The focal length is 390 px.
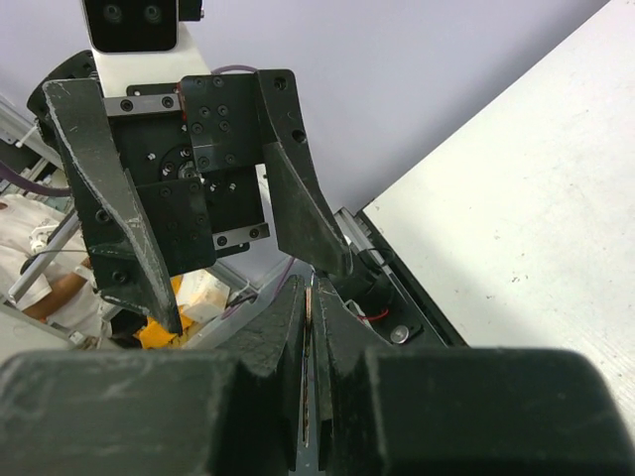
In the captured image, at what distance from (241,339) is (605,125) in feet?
2.352

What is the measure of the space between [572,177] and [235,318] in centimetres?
71.3

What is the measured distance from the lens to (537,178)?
0.620 m

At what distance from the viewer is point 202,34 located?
655 mm

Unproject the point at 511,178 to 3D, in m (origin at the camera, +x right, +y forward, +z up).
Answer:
(0.329, 0.652, 0.099)

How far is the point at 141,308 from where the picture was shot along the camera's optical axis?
15.9 centimetres

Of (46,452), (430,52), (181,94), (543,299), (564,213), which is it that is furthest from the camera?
(430,52)

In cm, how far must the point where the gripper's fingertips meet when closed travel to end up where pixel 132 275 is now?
8.5

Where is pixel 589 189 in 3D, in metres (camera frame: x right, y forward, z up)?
(0.392, 0.552, 0.067)

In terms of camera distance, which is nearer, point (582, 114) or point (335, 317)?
point (335, 317)

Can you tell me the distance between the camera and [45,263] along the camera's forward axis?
0.845 m

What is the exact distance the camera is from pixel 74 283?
55.46 inches

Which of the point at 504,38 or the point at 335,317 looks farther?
the point at 504,38

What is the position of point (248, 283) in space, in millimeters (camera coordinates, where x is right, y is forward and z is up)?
(-158, 923, -109)

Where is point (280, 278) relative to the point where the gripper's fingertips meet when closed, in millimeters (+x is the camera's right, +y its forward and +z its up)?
(-77, 746, -76)

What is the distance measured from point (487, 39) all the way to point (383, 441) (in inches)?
35.90

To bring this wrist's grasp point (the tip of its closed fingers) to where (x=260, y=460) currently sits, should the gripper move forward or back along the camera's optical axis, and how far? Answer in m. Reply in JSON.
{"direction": "back", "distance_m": 0.090}

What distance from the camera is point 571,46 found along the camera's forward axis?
74.4 cm

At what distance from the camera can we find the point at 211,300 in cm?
93.3

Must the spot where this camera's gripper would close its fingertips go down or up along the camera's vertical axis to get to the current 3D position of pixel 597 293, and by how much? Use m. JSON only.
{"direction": "down", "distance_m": 0.049}

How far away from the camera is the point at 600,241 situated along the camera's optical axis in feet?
1.641

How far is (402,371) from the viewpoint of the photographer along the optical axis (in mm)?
33

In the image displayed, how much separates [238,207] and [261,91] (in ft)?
0.225

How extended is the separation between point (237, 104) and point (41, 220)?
1.570 meters

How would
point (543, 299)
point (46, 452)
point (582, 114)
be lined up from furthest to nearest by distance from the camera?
point (582, 114) → point (543, 299) → point (46, 452)

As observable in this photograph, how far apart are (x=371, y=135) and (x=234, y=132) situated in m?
0.656
